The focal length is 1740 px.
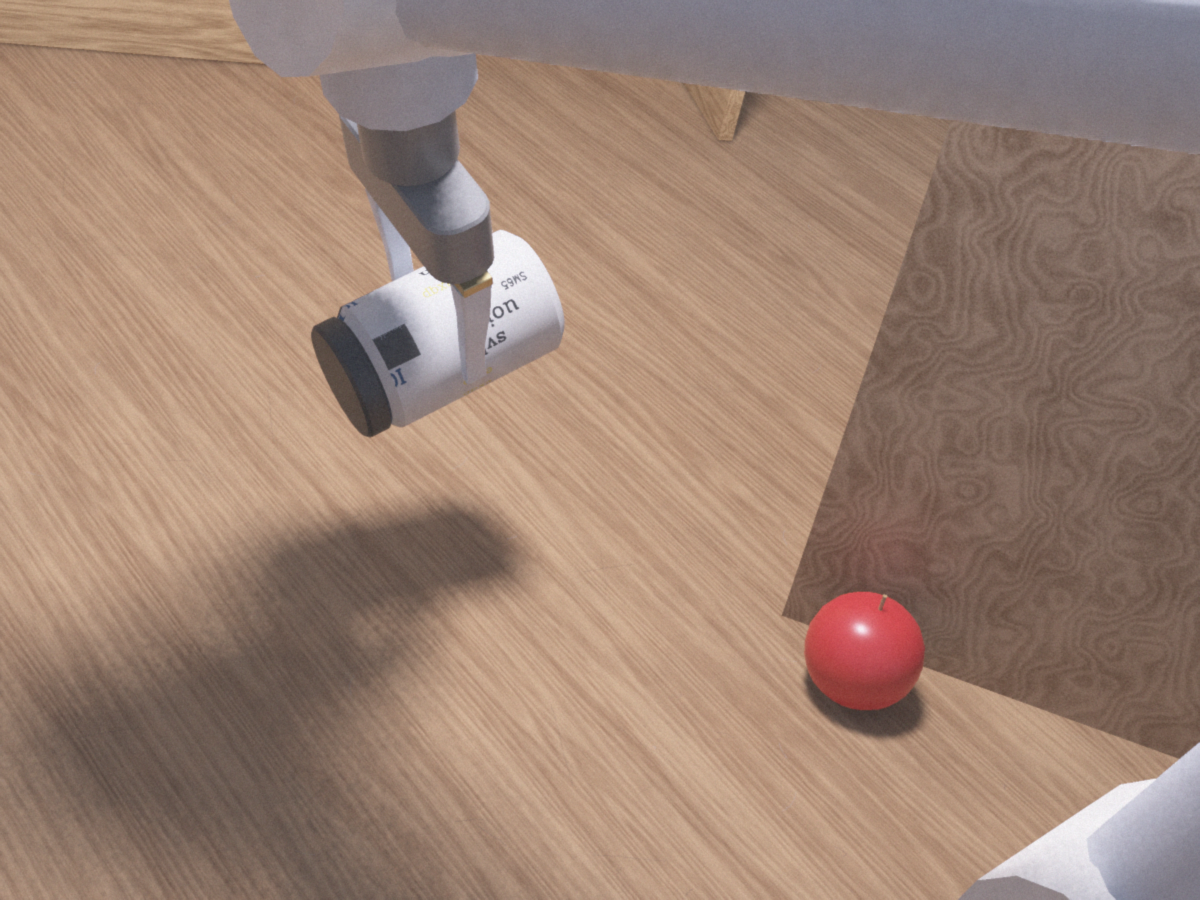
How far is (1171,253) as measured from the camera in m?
0.895

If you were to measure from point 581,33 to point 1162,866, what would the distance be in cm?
37.3

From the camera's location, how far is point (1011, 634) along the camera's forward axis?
104.0 centimetres

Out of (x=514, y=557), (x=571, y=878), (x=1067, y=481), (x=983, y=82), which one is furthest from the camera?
(x=514, y=557)

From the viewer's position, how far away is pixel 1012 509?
3.273 ft

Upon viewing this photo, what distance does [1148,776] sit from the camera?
1030 millimetres

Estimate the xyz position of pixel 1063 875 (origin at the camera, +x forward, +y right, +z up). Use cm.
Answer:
(66.5, 17.7, -16.2)

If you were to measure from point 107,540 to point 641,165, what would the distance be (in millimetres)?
717

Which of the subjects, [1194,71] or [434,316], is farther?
[434,316]

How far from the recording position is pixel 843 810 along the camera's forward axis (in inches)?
37.65

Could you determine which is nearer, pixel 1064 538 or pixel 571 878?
pixel 571 878

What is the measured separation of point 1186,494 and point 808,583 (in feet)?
0.754

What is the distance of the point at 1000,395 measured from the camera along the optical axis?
3.162 feet

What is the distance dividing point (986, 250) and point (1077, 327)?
0.065 meters

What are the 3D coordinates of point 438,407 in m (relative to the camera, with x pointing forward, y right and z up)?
(0.947, -0.088, 0.023)

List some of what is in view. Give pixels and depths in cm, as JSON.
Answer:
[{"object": "jar", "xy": [417, 345], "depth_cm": 91.7}]

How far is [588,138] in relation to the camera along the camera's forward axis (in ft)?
5.244

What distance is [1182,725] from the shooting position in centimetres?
103.6
